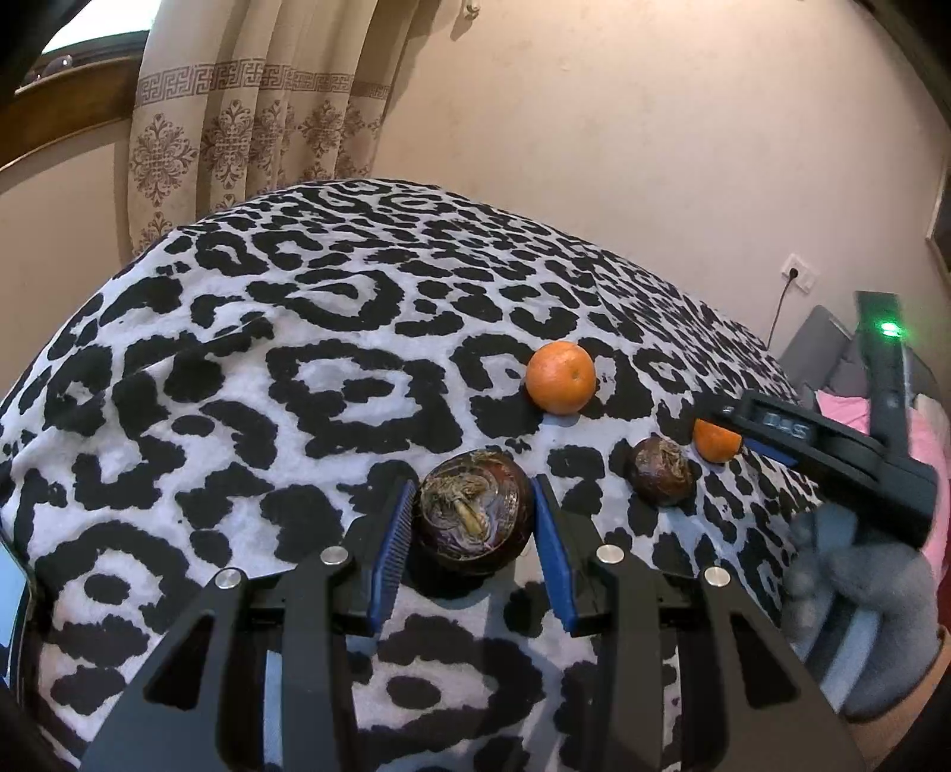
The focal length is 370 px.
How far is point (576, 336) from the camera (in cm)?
25.5
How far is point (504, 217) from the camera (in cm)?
41.6
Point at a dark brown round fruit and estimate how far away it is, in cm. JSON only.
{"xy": [475, 511], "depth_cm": 10.7}
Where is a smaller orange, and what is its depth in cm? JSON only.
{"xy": [716, 440], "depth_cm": 20.6}
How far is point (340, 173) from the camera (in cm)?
96.6
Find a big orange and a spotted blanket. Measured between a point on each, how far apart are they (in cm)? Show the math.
Big orange: at (561, 377), depth ≈ 18.6 cm
Spotted blanket: at (297, 368), depth ≈ 16.5 cm
Offset in the image plane ≈ 13.2 cm
Depth offset = 18.6 - 16.5 = 2.1 cm
Straight-line distance = sqrt(offset in the image plane^2 + depth offset^2) = sqrt(13.2^2 + 2.1^2) = 13.4 cm
